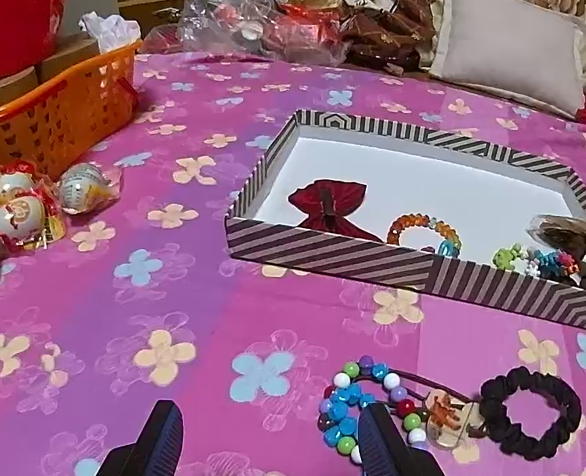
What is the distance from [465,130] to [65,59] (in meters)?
0.503

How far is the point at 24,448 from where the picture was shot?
0.180 metres

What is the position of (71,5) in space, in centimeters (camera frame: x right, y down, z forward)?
(-79.7, -92.9, 124.5)

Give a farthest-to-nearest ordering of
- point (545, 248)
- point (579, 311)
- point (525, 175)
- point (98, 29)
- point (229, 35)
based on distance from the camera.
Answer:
point (229, 35) → point (98, 29) → point (525, 175) → point (545, 248) → point (579, 311)

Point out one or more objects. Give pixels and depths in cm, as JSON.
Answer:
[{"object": "striped tray", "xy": [423, 269], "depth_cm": 27.1}]

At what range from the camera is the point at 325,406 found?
8.17 inches

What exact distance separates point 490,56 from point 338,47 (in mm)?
365

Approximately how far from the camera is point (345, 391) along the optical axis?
0.208m

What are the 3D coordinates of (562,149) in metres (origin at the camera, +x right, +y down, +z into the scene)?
(0.405, -0.152, 0.530)

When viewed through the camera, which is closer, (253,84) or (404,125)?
(404,125)

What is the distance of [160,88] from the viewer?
25.23 inches

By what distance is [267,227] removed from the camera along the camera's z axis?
0.284m

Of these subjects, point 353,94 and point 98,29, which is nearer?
point 98,29

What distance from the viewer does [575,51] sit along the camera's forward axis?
0.858 metres

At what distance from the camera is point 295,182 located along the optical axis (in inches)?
15.64

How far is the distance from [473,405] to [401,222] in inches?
6.73

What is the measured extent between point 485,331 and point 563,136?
0.461 meters

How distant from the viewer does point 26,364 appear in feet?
0.747
